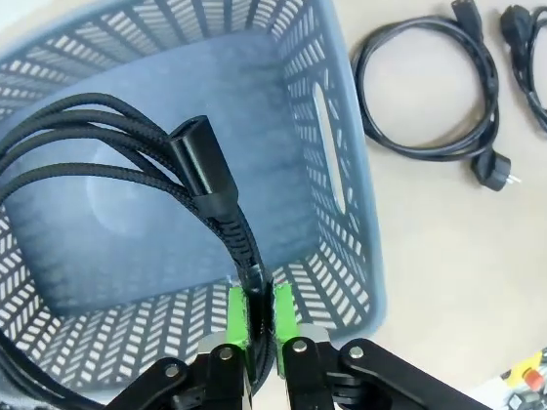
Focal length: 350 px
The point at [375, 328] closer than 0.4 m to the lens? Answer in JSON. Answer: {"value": true}
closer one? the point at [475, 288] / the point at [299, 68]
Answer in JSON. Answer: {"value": "point at [299, 68]"}
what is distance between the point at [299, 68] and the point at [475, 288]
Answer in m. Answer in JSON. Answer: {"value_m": 0.316}
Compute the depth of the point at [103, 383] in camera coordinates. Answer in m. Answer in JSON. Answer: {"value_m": 0.205}
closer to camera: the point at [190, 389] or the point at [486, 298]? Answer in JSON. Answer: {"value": "point at [190, 389]"}
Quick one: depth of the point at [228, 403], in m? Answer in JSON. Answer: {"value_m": 0.081}
